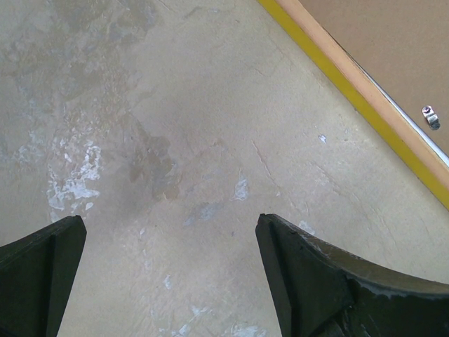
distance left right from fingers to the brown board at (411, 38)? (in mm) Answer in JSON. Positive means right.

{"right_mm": 206}

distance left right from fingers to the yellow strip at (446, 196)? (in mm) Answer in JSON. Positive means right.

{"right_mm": 245}

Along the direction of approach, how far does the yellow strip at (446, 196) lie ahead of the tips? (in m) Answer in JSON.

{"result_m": 0.085}

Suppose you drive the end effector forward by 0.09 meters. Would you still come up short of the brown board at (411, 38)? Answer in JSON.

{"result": true}

